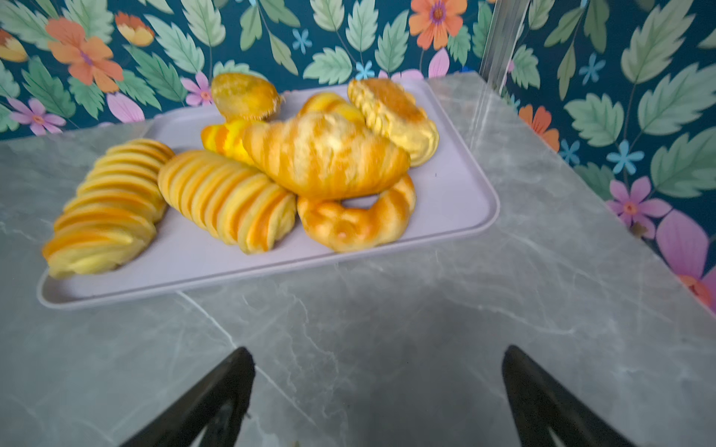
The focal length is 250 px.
what is distance of the point at (120, 31) to the camera Answer: ~316 mm
Estimate the distance from the camera to the point at (126, 315). Answer: ~187 mm
How far does the camera sit from the point at (451, 128)? Answer: ~305 mm
